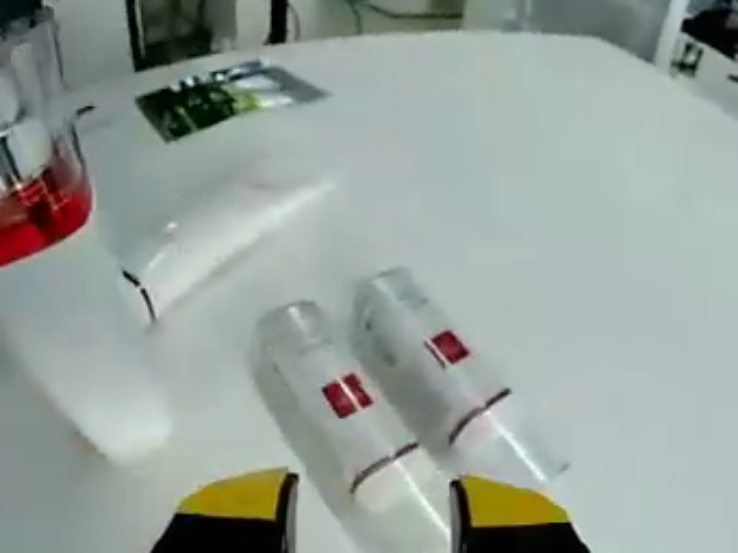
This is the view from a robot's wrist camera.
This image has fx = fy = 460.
Q: hey which is further back, the tall white bottle near (59, 311) or the green leaflet near (222, 98)
A: green leaflet
Q: Please tell me the depth of the round white table near (689, 289) as seen from the camera. Use m.
A: 0.279
Q: distance the white tube near (215, 235) and the tall white bottle near (59, 311)
Use m.
A: 0.139
Q: Roughly how far is the green leaflet near (222, 98) from the round white table near (689, 289) in the actual scene, in m?
A: 0.423
Q: So how far is the spot at pixel (213, 74) from the spot at pixel (597, 24), in m?
A: 0.991
